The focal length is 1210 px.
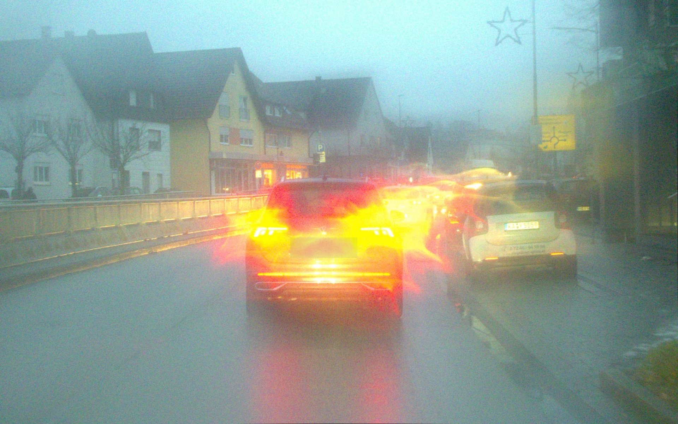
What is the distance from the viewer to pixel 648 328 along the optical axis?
12.3 m

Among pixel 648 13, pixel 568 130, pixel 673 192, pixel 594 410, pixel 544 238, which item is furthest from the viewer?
pixel 568 130

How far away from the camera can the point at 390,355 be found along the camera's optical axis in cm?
1105

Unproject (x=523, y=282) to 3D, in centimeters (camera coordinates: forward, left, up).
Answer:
(1832, -283, -113)

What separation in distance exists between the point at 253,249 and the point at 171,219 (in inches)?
800

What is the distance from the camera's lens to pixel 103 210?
2680 centimetres

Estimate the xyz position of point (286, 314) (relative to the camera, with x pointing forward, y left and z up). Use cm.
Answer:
(1287, 53, -113)

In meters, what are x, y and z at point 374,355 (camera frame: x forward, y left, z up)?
(11.03, -0.34, -1.34)

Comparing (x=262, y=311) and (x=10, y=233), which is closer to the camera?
(x=262, y=311)

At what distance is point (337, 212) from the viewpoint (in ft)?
42.6

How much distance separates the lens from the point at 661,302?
1501 cm

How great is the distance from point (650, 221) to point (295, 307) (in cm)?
1256

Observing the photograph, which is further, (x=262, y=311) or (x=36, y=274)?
(x=36, y=274)

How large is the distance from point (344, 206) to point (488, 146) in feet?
123

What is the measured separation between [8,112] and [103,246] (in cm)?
4532

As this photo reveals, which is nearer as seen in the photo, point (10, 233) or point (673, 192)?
point (10, 233)

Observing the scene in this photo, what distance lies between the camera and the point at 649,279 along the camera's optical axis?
17314mm

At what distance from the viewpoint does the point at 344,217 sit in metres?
13.0

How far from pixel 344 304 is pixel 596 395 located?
450 cm

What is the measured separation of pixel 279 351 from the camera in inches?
507

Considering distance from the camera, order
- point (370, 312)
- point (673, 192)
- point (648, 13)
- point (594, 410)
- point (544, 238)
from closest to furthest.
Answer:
point (648, 13) → point (594, 410) → point (370, 312) → point (544, 238) → point (673, 192)

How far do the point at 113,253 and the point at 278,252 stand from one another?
12648 millimetres

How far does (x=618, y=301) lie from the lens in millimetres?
14936
